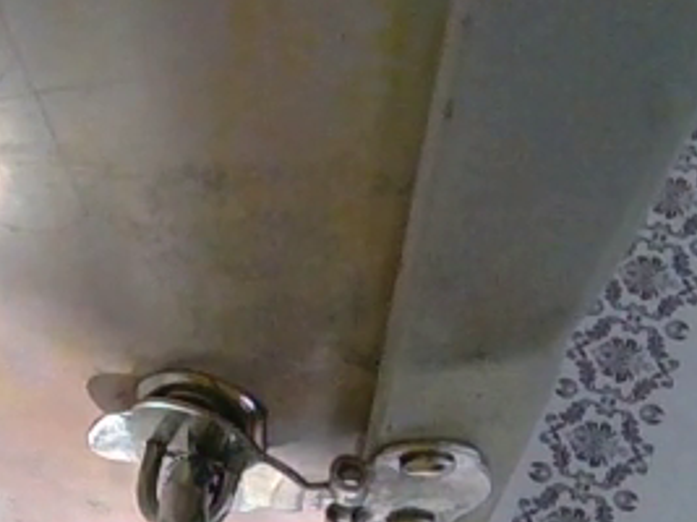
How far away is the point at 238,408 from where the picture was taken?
3.62 inches

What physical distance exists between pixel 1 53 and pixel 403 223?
0.03m

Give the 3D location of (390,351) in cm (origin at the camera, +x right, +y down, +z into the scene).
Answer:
(0.3, 0.7, 8.1)

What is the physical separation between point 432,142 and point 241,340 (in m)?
0.03

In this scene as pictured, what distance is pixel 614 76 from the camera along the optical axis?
0.184 feet

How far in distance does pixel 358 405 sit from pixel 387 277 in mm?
20

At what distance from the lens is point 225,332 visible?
0.08 m

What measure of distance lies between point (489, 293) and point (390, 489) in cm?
3.6

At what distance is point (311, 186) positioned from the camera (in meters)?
0.07

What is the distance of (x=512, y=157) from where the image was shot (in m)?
0.06

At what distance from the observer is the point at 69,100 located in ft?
0.21

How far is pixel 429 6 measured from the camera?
55mm

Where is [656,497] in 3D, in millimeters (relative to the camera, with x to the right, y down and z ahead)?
(197, 154, 695)

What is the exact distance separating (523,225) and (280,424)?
0.04 meters

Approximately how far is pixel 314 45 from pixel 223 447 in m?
0.04

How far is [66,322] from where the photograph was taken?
0.287 feet

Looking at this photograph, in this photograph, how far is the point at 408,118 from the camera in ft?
0.20

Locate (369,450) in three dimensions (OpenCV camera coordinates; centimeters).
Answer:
(0.2, 1.8, 9.6)
